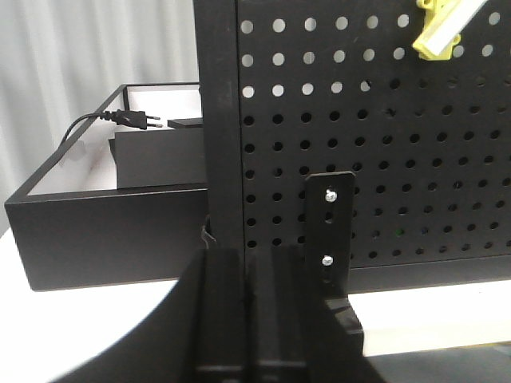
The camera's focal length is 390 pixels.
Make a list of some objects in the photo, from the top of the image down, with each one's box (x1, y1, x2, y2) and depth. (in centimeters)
- black perforated metal panel: [237, 0, 511, 267], 20.8 cm
- black open box: [6, 83, 208, 290], 26.2 cm
- black rectangular box: [115, 128, 206, 188], 27.2 cm

